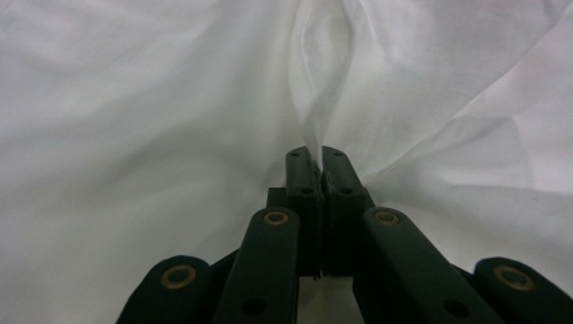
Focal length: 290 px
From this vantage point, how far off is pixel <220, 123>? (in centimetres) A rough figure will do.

16 cm

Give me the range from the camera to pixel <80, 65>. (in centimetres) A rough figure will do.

16 cm

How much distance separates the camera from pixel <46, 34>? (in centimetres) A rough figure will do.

17 cm

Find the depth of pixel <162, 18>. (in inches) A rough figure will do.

7 in

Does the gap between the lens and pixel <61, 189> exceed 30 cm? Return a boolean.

false

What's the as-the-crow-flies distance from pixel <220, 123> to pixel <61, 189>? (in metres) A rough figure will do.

0.08 m

